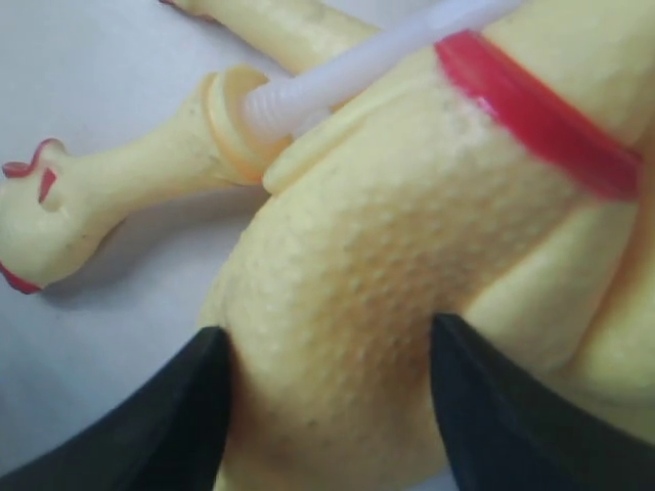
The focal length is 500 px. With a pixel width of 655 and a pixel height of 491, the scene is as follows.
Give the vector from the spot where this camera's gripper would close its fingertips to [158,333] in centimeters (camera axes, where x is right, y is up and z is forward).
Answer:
(-7.5, -1.4, 10.2)

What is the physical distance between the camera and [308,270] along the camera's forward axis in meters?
0.106

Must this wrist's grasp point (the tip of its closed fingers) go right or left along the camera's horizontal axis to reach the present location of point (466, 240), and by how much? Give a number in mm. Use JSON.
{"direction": "right", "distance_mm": 27}

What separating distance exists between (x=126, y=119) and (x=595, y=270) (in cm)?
19.4

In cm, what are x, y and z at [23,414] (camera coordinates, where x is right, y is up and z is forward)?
(-14.5, -9.1, 24.4)

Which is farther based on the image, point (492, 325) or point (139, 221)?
point (139, 221)

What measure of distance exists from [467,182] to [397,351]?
0.133 feet

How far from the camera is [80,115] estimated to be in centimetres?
23.1

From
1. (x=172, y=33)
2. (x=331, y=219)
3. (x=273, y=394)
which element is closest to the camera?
(x=273, y=394)

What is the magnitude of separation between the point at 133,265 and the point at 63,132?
7.1 cm

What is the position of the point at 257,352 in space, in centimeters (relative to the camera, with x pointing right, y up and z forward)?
(-1.5, -2.8, 11.0)

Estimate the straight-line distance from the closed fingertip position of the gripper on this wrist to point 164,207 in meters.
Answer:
0.124

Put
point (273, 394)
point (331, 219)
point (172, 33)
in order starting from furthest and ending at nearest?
point (172, 33), point (331, 219), point (273, 394)

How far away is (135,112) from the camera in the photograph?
222 mm

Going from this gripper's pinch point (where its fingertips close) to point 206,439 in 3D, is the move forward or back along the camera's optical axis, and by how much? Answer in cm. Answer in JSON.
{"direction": "back", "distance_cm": 2.4}

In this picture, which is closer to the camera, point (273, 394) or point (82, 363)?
point (273, 394)

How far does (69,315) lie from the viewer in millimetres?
233

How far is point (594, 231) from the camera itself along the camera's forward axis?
103 mm

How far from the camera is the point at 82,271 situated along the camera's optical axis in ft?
0.754

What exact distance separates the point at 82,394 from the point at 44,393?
0.022 m

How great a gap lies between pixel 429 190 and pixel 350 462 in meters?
0.060

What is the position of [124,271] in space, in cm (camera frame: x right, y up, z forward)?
(-8.9, -2.1, 22.3)

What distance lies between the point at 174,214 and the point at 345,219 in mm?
128

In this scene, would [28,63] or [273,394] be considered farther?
[28,63]

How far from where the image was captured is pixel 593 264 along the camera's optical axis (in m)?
0.105

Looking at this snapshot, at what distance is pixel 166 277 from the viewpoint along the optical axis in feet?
0.714

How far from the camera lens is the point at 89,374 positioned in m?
0.233
